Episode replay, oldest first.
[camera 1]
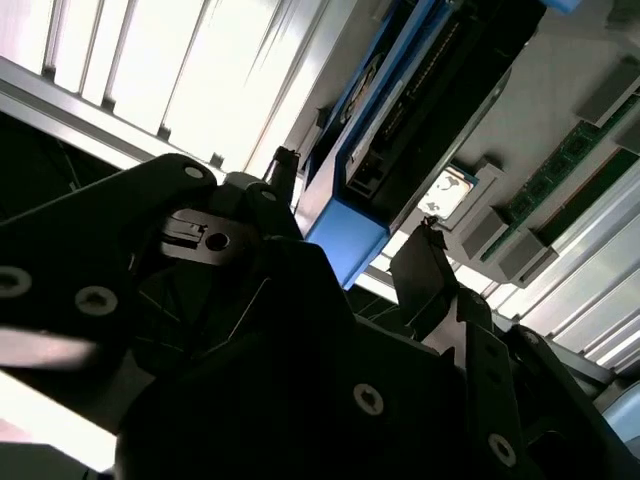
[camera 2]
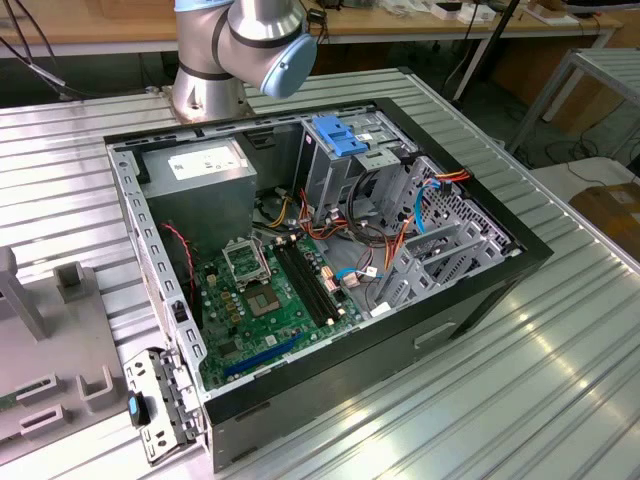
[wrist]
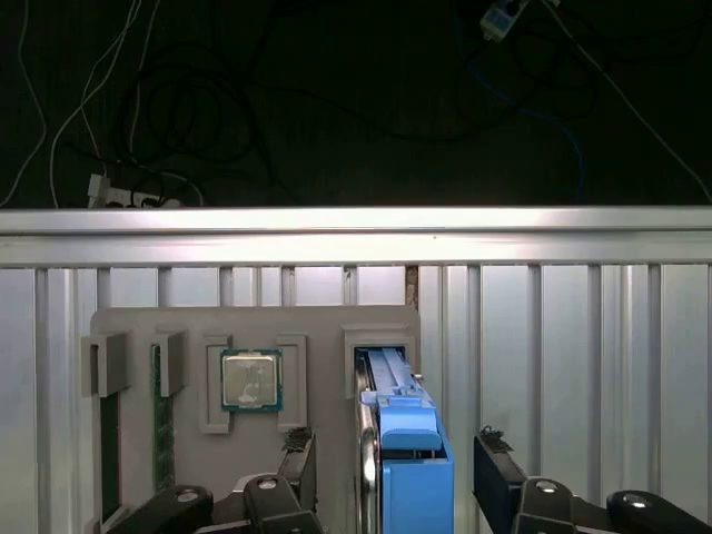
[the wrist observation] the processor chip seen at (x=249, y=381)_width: 0.04 m
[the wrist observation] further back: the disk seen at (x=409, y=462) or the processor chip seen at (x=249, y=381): the processor chip
